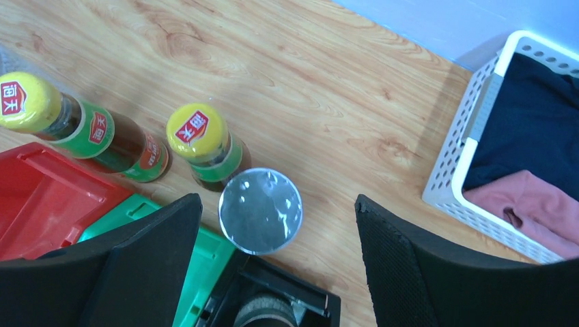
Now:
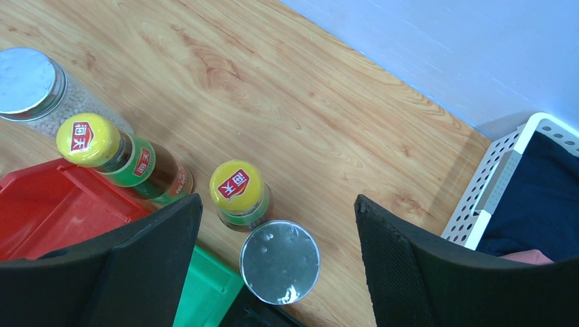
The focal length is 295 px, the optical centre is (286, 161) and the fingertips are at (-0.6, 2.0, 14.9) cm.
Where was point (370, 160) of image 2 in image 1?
[350, 108]
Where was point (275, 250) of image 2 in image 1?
[253, 199]
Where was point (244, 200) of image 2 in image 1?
[205, 142]
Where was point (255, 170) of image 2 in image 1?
[215, 112]
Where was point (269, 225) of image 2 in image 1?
[244, 173]
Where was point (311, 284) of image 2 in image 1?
[295, 228]
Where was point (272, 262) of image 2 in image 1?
[252, 211]
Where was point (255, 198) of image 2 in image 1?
[218, 139]
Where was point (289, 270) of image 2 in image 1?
[271, 217]
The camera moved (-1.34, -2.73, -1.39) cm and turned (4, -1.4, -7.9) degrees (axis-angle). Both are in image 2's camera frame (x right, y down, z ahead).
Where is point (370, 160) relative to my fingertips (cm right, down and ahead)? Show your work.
In image 1: (350, 108)
Lens distortion: small
Corrected for the turn = (350, 108) rotated by (-4, 1.4, 7.9) degrees = (362, 138)
Parallax in y = 138 - 160 = -22 px
Pixels from centre = 138 - 161 = -23 px
Depth = (focal length * move down - pixels from centre * move ahead) / parallax = (295 * (-2.73) - (-23) * (-1.39)) / (-22) = (-805.35 - 31.97) / (-22) = -837.32 / (-22) = 38.1 cm
Right of the camera = (x - centre x) * depth / focal length = (370 - 286) * 38.1 / 295 = 10.8 cm
Down from the camera = (y - centre y) * depth / focal length = (160 - 161) * 38.1 / 295 = -0.1 cm
From the fingertips = (right, down, depth) - fingertips = (10.8, -0.1, 38.1) - (-0.6, 2.0, 14.9) = (11.4, -2.1, 23.2) cm
If I closed now, would that point be between the fingertips? no
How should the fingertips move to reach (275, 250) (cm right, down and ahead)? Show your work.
In image 1: (253, 199)
Lens distortion: small
Corrected for the turn = (253, 199) rotated by (-4, 1.4, 7.9) degrees = (254, 215)
Parallax in y = 215 - 250 = -35 px
Pixels from centre = 215 - 161 = 54 px
Depth = (focal length * move down - pixels from centre * move ahead) / parallax = (295 * (-2.73) - 54 * (-1.39)) / (-35) = (-805.35 - (-75.06)) / (-35) = -730.29 / (-35) = 20.9 cm
Right of the camera = (x - centre x) * depth / focal length = (275 - 286) * 20.9 / 295 = -0.8 cm
Down from the camera = (y - centre y) * depth / focal length = (250 - 161) * 20.9 / 295 = 6.3 cm
From the fingertips = (right, down, depth) - fingertips = (-0.8, 6.3, 20.9) - (-0.6, 2.0, 14.9) = (-0.2, 4.3, 6.0) cm
If I closed now, would that point be between the fingertips? no
